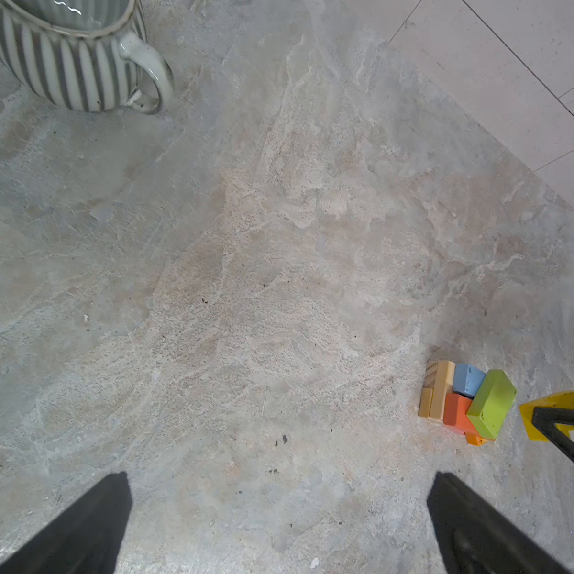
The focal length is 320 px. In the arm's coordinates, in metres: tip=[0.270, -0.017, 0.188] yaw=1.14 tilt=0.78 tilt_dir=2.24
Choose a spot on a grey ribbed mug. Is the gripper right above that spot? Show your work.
Grey ribbed mug: pixel (70, 54)
Where the gripper would land: (181, 422)
Error right in the picture ≈ -0.092 m
Error up in the picture ≈ 0.219 m
Picture right, in the arm's axes = (cos(yaw), sin(yaw)) = (cos(1.14), sin(1.14)) = (0.418, 0.909)
Picture up, in the arm's axes = (-sin(yaw), cos(yaw)) = (-0.909, 0.418)
Move = error right · picture right + error up · picture up = -0.092 · (0.418, 0.909) + 0.219 · (-0.909, 0.418) = (-0.238, 0.008) m
Target = tip + move = (0.270, -0.017) + (-0.238, 0.008) = (0.032, -0.009) m
Distance to move = √((-0.238)² + 0.008²) = 0.238 m
Lined up (within 0.02 m)? 0.238 ≥ 0.02, so no
